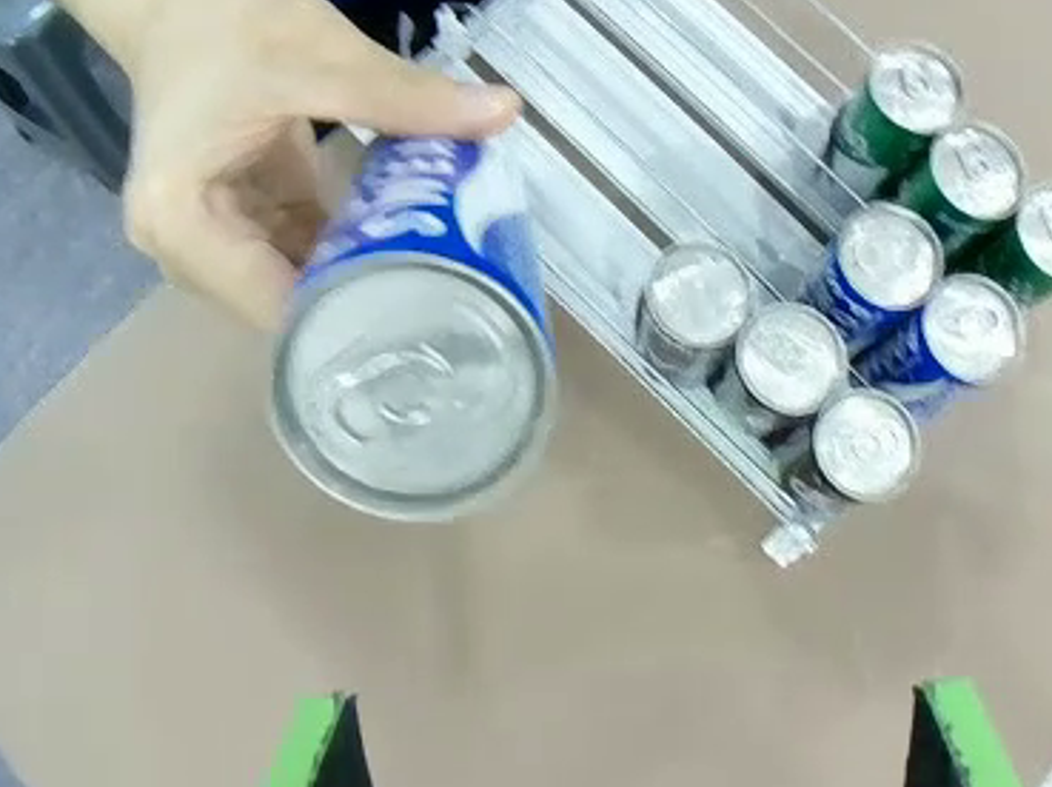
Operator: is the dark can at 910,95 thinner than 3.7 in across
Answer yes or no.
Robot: Yes.
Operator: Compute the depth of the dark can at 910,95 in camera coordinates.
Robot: 19.4 in.
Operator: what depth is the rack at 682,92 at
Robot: 24.8 in.
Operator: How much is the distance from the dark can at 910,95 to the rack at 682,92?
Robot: 7.0 in.
